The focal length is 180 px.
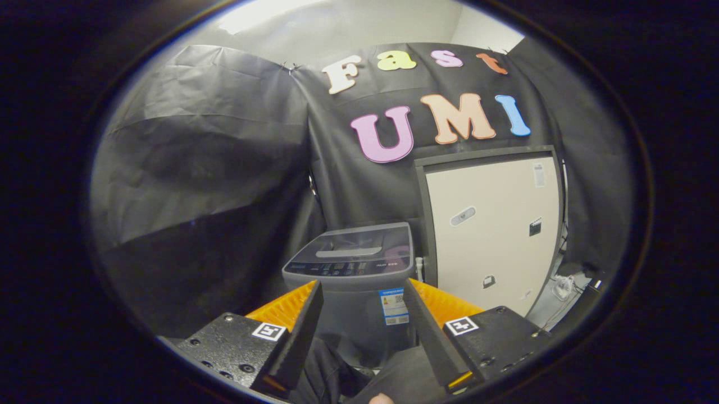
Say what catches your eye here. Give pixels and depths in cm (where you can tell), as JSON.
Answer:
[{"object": "orange basket", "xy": [283, 305], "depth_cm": 10.0}, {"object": "washing machine", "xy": [354, 269]}]

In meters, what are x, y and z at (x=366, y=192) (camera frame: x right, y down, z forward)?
(0.011, -0.077, 0.710)

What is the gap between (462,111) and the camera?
1.689 feet

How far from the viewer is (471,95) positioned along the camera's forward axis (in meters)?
0.479

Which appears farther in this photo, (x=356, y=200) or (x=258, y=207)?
(x=356, y=200)

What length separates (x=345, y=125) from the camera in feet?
2.129

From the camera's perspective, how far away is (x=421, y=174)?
282 millimetres

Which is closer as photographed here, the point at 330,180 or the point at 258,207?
the point at 258,207

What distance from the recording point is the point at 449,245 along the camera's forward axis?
287 millimetres

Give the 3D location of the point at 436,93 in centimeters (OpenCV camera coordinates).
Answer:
(27.0, -49.3, 51.4)

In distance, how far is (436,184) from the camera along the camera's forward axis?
0.281 m

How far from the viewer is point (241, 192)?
1.413ft

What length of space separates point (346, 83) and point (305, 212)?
1.993 feet

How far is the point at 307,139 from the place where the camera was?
70.5 centimetres

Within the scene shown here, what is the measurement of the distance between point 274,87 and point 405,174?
674 millimetres

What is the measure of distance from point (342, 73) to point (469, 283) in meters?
0.848

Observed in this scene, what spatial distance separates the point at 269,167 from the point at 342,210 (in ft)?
1.169
